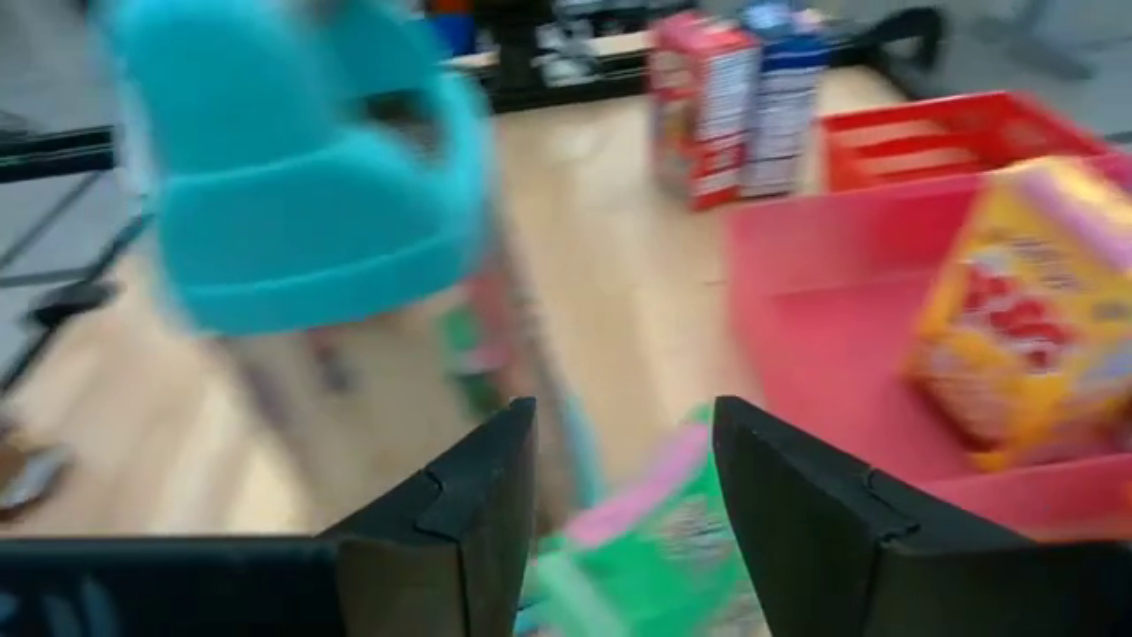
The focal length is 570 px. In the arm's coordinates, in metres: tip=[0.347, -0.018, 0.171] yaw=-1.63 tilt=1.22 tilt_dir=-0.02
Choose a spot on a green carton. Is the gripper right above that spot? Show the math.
Green carton: pixel (646, 549)
Spot straight below the gripper: (634, 552)
Gap right in the picture: about 0.003 m
Gap up in the picture: about 0.000 m
Picture right, in the arm's axes = (cos(yaw), sin(yaw)) = (cos(-1.63), sin(-1.63)) = (-0.059, -0.998)
Picture up, in the arm's axes = (-sin(yaw), cos(yaw)) = (0.998, -0.059)
Move = gap right * picture right + gap up * picture up = 0.003 * (-0.059, -0.998) + 0.000 * (0.998, -0.059) = (0.000, -0.003) m
Goal = tip + move = (0.347, -0.018) + (0.000, -0.003) = (0.347, -0.021) m
Length of the move = sqrt(0.000^2 + (-0.003)^2) = 0.003 m
Lined up (within 0.02 m)? 0.003 < 0.02, so yes
